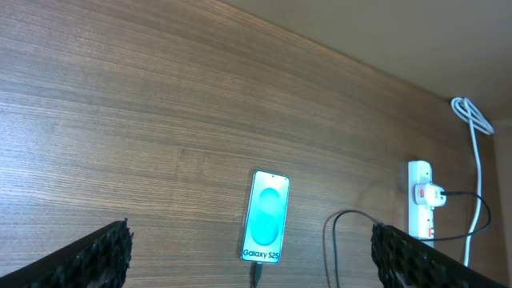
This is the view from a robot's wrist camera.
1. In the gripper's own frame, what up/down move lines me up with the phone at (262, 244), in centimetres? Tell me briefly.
Move the gripper 26.0 centimeters down.
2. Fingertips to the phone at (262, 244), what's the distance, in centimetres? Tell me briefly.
The phone at (262, 244) lies roughly 35.2 centimeters from the fingertips.
